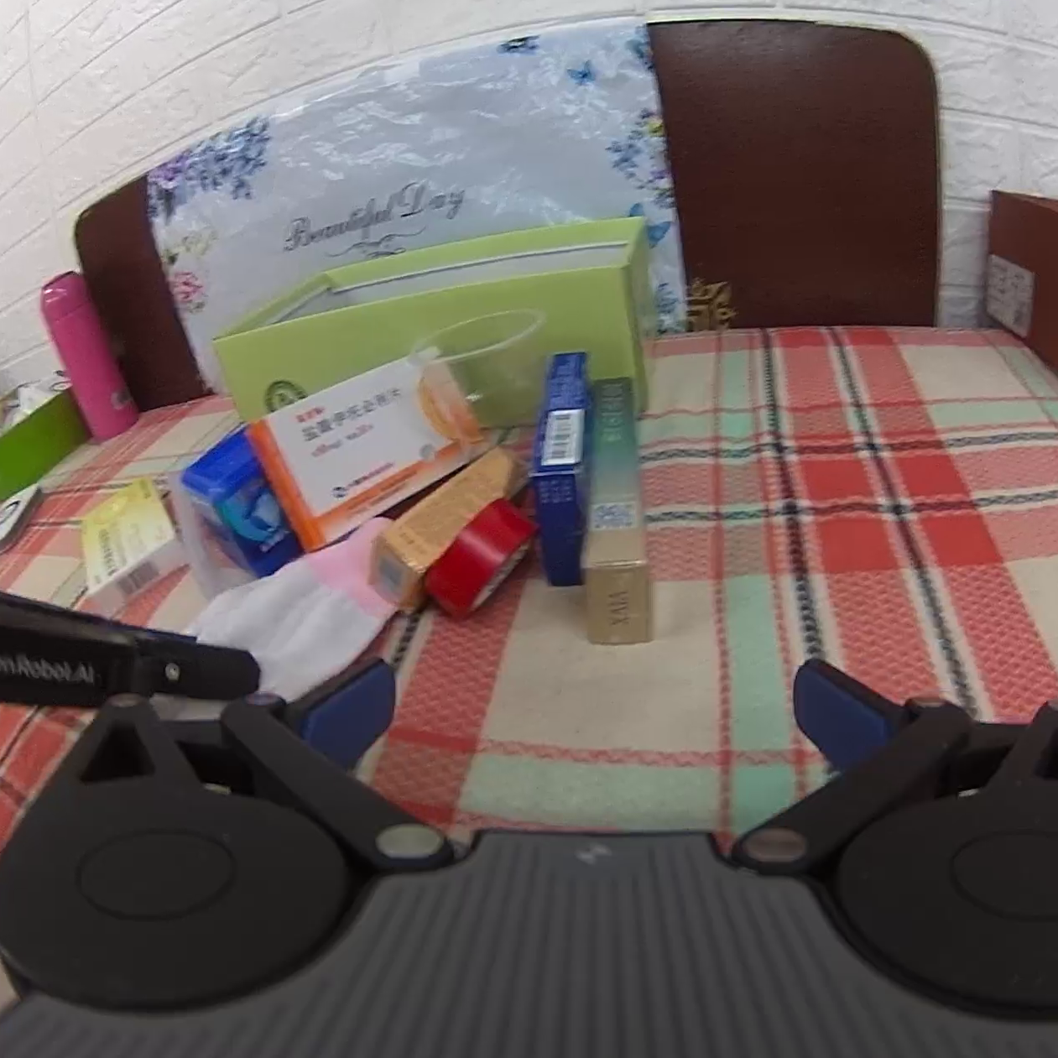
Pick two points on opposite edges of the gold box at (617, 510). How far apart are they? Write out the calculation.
Actual span ≈ 2.0 cm
Endpoints: (586, 513), (642, 509)
Span in pixels = √((642 − 586)² + (513 − 509)²) = 56 px
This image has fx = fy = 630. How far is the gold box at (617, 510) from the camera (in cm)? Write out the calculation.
Distance from the camera = focal length × actual span / span in pixels = 630 × 2.0 / 56 = 22.5 cm
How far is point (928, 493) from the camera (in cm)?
26.3
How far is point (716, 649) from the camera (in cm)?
21.4
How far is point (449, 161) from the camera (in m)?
0.42
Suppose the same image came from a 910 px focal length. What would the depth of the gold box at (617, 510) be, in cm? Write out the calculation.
Distance from the camera = focal length × actual span / span in pixels = 910 × 2.0 / 56 = 32.5 cm
